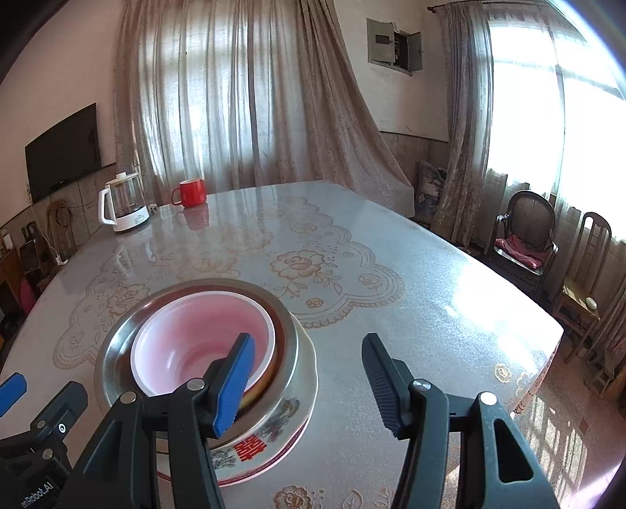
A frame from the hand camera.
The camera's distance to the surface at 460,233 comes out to 209 centimeters.
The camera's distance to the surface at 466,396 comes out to 18 centimeters.
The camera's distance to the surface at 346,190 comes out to 82 centimeters.
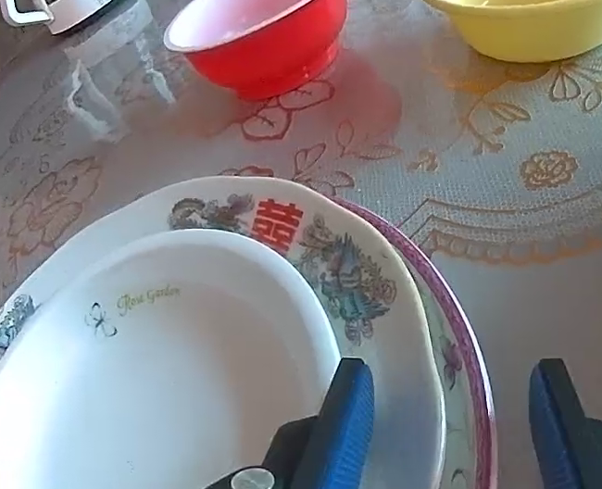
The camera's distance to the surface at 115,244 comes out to 22 centimeters.
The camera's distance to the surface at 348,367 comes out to 12 centimeters.
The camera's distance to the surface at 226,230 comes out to 20 centimeters.
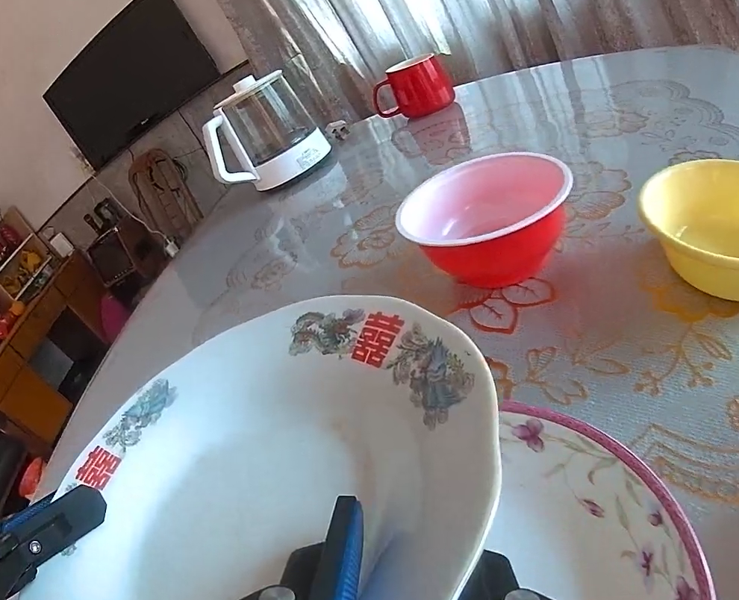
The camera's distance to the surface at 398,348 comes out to 16 centimeters.
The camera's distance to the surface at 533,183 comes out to 29 centimeters.
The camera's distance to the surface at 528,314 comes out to 26 centimeters.
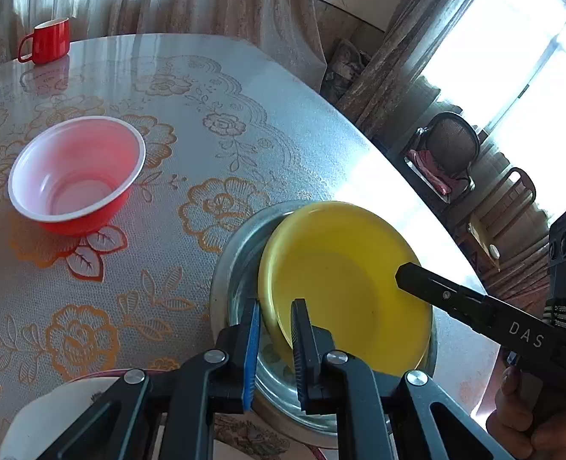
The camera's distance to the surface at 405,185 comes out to 42 centimeters.
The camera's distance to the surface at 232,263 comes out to 15 centimeters.
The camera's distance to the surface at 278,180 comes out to 29 centimeters.
